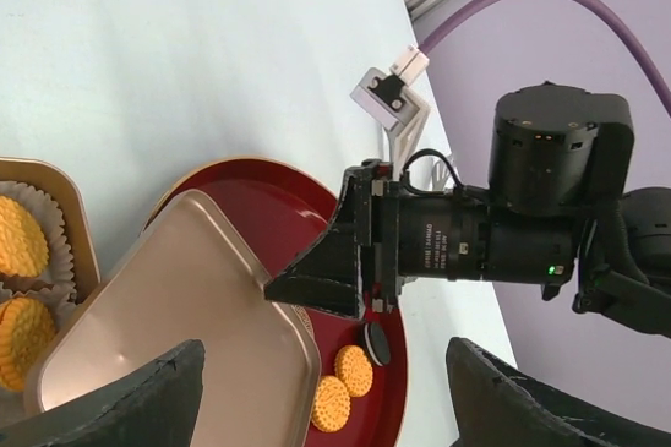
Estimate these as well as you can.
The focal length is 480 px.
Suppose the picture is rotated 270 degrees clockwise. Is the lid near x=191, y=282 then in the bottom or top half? Bottom
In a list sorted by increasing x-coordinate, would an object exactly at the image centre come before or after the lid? After
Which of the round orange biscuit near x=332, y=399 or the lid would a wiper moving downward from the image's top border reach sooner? The lid
